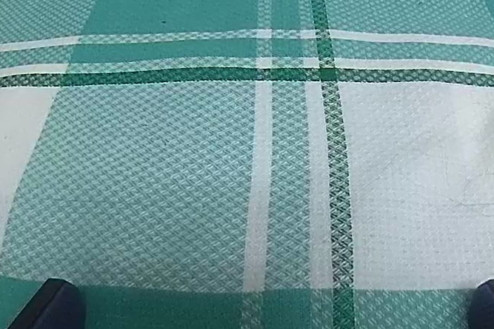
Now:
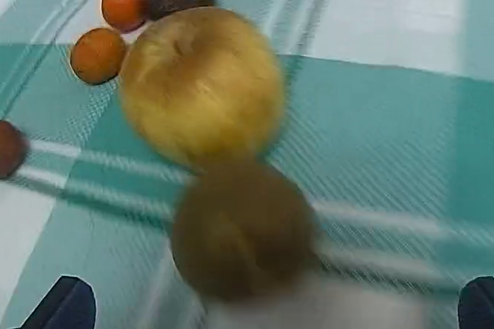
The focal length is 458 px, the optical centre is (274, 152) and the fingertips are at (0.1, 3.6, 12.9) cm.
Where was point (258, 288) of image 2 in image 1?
out of view
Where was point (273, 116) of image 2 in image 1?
out of view
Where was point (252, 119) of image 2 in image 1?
out of view
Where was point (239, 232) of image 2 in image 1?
out of view
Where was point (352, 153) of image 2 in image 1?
[22, 12]
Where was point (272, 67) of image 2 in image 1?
out of view
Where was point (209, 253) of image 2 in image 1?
out of view
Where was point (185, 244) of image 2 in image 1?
out of view
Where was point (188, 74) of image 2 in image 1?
out of view
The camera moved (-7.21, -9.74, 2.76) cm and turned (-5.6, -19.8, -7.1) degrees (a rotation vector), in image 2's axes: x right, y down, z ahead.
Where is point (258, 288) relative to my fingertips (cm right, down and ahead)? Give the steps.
In image 1: out of view, so can't triangulate
Depth ≈ 13.2 cm
Right of the camera ≈ -0.5 cm
Down from the camera ≈ 4.1 cm
Offset = (right, down, depth) − fingertips = (-0.5, 4.1, 13.2) − (0.1, 3.6, 12.9) = (-0.6, 0.5, 0.3) cm
Between the fingers? yes
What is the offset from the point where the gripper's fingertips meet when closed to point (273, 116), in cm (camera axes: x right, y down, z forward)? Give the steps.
In image 1: out of view, so can't triangulate
Depth ≈ 17.3 cm
Right of the camera = (x − centre x) × depth / focal length = (273 − 274) × 17.3 / 458 = 0.0 cm
Down from the camera = (y − centre y) × depth / focal length = (116 − 152) × 17.3 / 458 = -1.4 cm
Offset = (right, down, depth) − fingertips = (0.0, -1.4, 17.3) − (0.1, 3.6, 12.9) = (-0.1, -5.0, 4.4) cm
Between the fingers? no
